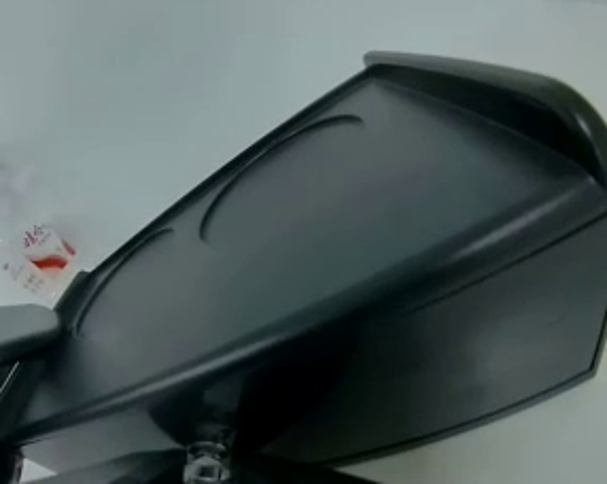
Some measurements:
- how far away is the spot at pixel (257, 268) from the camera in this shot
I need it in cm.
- 10.7 centimetres
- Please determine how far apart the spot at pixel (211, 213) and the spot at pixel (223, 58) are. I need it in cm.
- 24.5 centimetres
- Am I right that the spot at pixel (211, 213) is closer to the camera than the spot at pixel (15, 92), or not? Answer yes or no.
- Yes
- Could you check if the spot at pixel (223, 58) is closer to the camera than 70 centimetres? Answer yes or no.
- Yes
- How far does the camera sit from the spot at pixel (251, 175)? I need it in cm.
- 15.5 centimetres
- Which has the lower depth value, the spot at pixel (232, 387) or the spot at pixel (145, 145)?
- The spot at pixel (232, 387)
